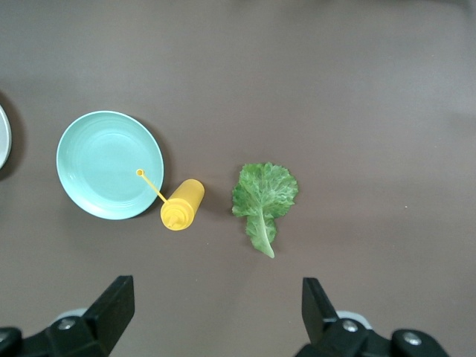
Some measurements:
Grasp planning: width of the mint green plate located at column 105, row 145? 196 mm
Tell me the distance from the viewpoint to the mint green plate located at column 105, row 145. 527 mm
